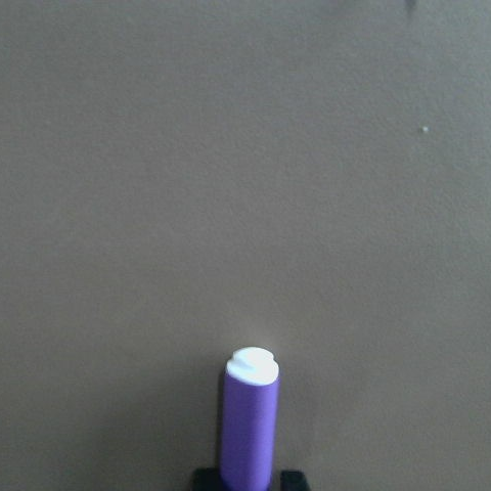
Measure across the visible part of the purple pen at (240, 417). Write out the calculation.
Actual span ~ 1.6 cm
Opposite edges: (221, 416), (276, 421)
Span in the image = sqrt((276 - 221)**2 + (421 - 416)**2) = 55 px
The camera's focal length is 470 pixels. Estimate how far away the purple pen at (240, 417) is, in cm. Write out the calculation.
Distance from the camera = focal length * actual span / span in the image = 470 * 1.6 / 55 = 13.7 cm
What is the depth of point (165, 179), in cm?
13.7
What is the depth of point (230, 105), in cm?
13.4
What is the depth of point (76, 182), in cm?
13.6
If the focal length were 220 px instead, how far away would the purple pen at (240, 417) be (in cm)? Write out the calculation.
Distance from the camera = focal length * actual span / span in the image = 220 * 1.6 / 55 = 6.4 cm
